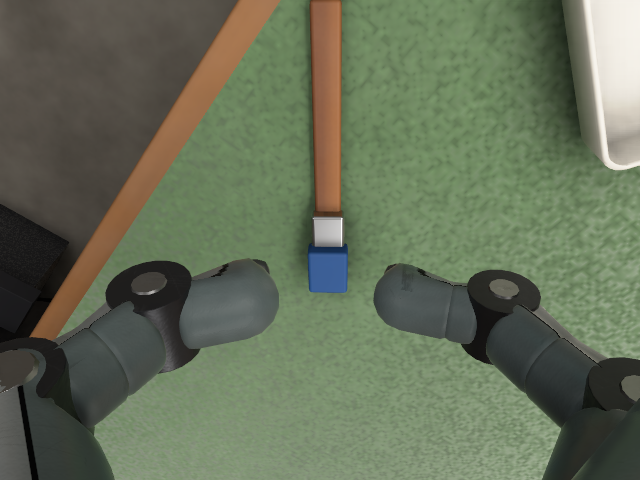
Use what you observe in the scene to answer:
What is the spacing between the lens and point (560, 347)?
85 mm

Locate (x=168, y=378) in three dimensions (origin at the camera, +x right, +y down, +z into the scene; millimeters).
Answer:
(-108, 99, 369)

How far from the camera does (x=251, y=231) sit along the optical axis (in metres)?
0.295

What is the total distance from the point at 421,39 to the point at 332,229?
0.340 feet

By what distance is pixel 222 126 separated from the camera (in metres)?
0.261

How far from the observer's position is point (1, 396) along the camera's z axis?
7.6 centimetres

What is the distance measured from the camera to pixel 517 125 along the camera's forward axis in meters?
0.253

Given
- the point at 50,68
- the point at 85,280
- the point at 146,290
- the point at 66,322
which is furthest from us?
the point at 50,68

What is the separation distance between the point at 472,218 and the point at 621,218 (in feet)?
0.262

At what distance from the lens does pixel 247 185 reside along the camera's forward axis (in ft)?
0.914

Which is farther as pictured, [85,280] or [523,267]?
[85,280]

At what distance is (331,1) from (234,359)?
0.777ft

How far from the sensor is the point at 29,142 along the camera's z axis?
110.6cm

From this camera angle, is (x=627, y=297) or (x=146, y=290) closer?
(x=146, y=290)

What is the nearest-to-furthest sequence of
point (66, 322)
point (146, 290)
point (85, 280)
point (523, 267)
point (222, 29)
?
point (146, 290) < point (222, 29) < point (523, 267) < point (85, 280) < point (66, 322)

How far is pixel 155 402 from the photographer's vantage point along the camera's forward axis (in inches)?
15.14

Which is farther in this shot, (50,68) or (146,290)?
(50,68)

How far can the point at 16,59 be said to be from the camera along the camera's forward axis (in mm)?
1008

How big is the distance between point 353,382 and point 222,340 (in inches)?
10.83

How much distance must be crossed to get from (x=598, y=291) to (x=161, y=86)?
0.927 m

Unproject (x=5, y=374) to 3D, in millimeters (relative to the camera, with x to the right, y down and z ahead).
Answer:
(-49, 21, 80)

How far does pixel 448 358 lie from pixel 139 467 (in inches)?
10.91

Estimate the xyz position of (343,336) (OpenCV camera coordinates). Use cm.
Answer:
(1.5, 6.3, 33.8)
